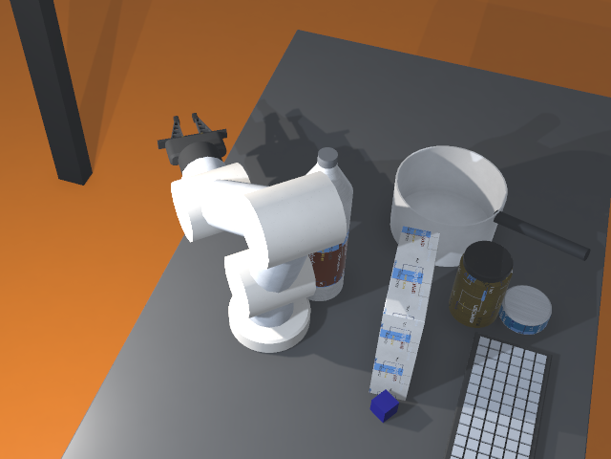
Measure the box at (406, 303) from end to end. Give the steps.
Physical size ~ 26.0 cm
Edge pixels: (389, 391), (421, 230)
Apparent size = sqrt((421 - 389)**2 + (391 - 230)**2) = 164 px
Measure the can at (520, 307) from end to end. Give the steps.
Physical size ~ 8.0 cm
Edge pixels: (502, 301), (548, 318)
Apparent size = sqrt((548 - 502)**2 + (318 - 301)**2) = 49 px
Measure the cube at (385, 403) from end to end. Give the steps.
Physical size ~ 3.9 cm
Edge pixels: (375, 415), (392, 397)
Apparent size = sqrt((392 - 375)**2 + (415 - 397)**2) = 25 px
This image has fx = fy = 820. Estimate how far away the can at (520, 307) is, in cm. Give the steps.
Distance from the camera = focal length * physical size / apparent size = 820 * 8.0 / 49 = 133.9 cm
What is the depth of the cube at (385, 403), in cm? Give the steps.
Distance from the camera = focal length * physical size / apparent size = 820 * 3.9 / 25 = 127.9 cm
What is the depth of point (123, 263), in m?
2.277
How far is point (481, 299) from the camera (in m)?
1.343
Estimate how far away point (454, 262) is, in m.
1.488
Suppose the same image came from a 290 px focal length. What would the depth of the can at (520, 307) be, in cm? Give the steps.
Distance from the camera = focal length * physical size / apparent size = 290 * 8.0 / 49 = 47.3 cm
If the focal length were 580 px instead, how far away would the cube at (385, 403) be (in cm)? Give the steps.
Distance from the camera = focal length * physical size / apparent size = 580 * 3.9 / 25 = 90.5 cm
